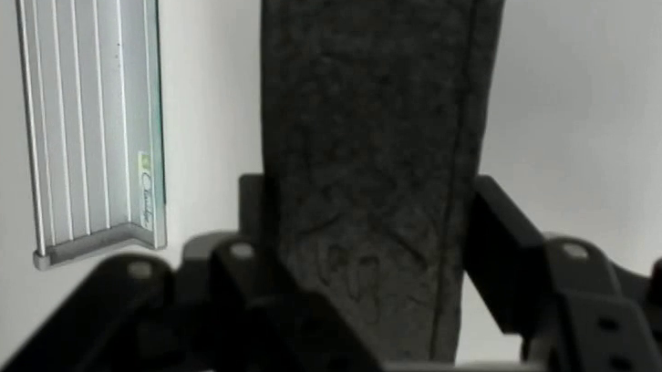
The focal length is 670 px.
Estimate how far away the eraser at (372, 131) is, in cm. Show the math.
Actual size ≈ 4.7 cm
Edges: (262, 126), (481, 137)
Apparent size = √((481 - 262)² + (137 - 126)²) = 219 px
Depth = focal length × actual size / apparent size = 670 × 4.7 / 219 = 14.4 cm
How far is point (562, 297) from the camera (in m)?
0.103
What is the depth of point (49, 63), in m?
0.362
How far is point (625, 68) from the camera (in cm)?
22.0
